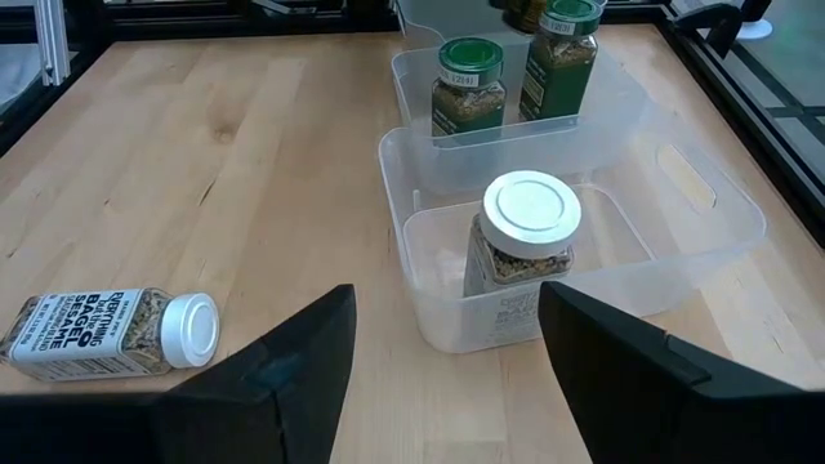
am I lined up on the green-lid jar near (x=468, y=89) to within 4cm
(Y/N)
N
The white-lidded spice jar near (x=107, y=334) — depth?
roughly 23.8cm
Estimate how much forward motion is left before the fingertips draw level with the green-lid jar near (x=468, y=89).
roughly 21.4cm
The white-lidded spice jar near (x=107, y=334) — left of the gripper or not? (Y/N)
Y
